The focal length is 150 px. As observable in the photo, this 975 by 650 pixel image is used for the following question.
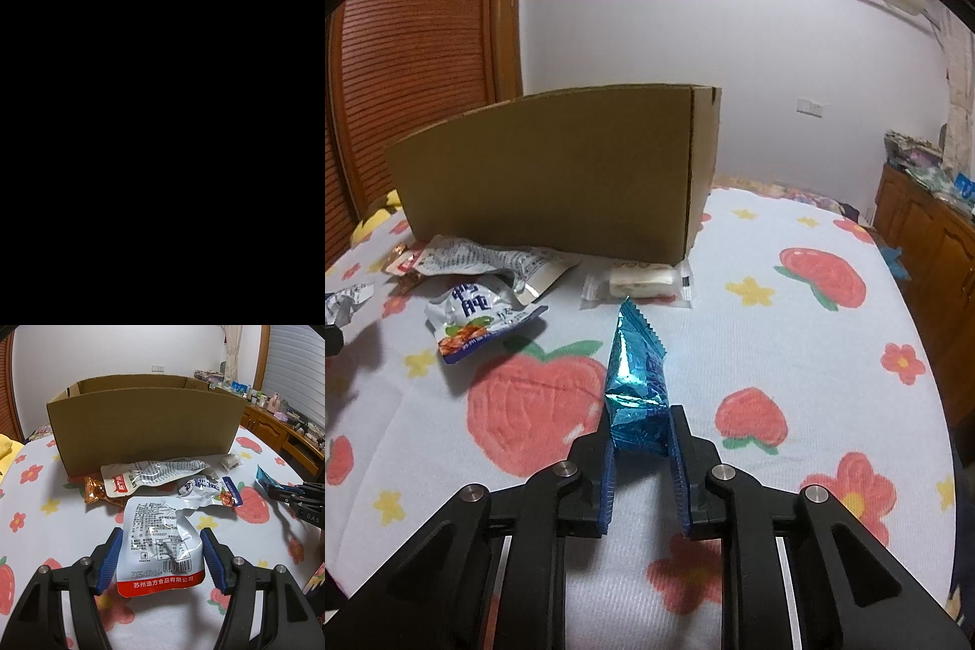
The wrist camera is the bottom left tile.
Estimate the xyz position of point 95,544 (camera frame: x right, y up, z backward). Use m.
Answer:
(-0.072, -0.061, -0.146)

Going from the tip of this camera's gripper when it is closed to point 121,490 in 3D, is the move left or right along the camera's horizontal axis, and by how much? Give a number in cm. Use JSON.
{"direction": "left", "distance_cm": 4.8}

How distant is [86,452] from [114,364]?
6.358 feet

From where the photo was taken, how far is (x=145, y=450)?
0.23 metres

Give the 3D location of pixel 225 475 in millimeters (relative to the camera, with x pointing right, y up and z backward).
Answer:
(108, 20, -248)

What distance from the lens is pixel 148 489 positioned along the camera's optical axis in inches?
8.25

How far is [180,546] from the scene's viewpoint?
0.342 feet

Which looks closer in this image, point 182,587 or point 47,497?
point 182,587

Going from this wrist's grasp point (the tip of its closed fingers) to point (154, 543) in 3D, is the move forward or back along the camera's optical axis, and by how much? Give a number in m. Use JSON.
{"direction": "back", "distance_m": 0.027}

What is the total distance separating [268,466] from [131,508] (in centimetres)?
32.2

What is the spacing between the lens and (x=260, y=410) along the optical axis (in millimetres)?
1161

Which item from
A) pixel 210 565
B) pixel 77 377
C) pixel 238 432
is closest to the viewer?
pixel 210 565

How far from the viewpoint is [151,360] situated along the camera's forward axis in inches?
57.92

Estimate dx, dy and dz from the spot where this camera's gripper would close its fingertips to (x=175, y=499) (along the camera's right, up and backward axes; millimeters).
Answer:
(11, 27, -5)

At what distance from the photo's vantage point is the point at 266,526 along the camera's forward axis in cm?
17.9

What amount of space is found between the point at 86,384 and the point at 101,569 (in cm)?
40.3

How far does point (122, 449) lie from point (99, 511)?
0.309 ft

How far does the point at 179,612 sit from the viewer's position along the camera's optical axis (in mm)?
105

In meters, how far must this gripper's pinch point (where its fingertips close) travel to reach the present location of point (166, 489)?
0.09

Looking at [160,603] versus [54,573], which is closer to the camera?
[54,573]

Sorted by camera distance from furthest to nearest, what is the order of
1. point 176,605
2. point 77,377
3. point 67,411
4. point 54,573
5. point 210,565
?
1. point 77,377
2. point 67,411
3. point 176,605
4. point 210,565
5. point 54,573

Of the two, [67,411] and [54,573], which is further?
[67,411]

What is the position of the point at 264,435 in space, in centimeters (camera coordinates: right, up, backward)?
(93.6, 48.7, -113.4)

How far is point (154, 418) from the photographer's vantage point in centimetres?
19.1

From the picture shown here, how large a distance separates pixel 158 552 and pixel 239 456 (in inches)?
11.32

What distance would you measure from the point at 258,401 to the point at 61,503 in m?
1.99

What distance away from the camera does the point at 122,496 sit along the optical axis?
0.566ft
